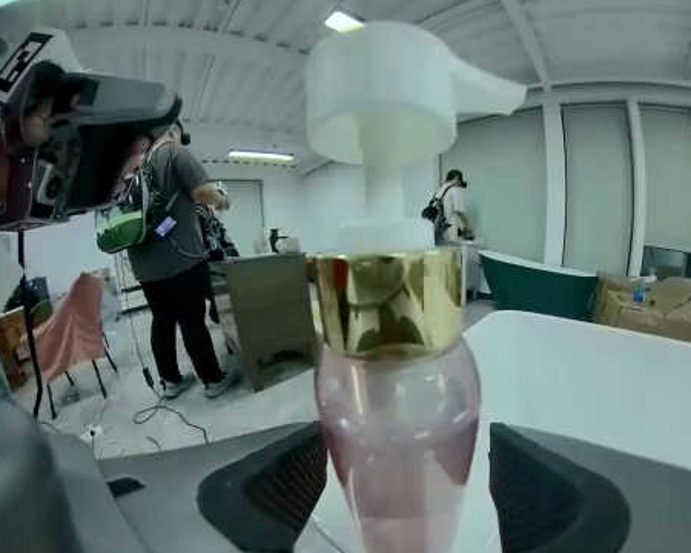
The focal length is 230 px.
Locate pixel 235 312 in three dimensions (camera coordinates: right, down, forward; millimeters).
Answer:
(-618, 187, 1281)

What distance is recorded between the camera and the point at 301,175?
6530 millimetres

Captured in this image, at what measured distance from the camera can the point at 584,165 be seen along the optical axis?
1805mm

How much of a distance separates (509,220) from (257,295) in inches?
125.71

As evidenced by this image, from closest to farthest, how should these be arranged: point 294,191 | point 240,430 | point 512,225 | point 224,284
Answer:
point 240,430, point 224,284, point 512,225, point 294,191

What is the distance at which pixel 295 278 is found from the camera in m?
1.481

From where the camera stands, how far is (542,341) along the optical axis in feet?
1.586

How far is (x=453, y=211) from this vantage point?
2562 mm

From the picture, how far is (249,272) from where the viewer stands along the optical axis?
4.293 feet

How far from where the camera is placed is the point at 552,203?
2131 mm

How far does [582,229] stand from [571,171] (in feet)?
2.506

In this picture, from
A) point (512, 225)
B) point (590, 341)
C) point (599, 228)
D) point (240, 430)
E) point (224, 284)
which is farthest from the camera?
point (512, 225)

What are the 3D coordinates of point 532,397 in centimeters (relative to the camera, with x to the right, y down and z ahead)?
(36.3, 23.6, 32.3)

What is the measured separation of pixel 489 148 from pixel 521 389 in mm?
3645

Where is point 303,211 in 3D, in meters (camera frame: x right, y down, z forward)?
(-1.217, -1.847, 6.716)

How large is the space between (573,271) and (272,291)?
285.5 cm

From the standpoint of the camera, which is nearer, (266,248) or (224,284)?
(224,284)

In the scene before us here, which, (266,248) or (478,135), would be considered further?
(478,135)

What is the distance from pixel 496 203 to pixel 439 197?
1.000 metres

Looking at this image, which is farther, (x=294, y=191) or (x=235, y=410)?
(x=294, y=191)

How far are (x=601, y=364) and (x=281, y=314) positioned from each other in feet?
4.937

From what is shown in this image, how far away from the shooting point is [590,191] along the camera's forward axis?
1796 millimetres

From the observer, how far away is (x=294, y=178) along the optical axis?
21.037 feet
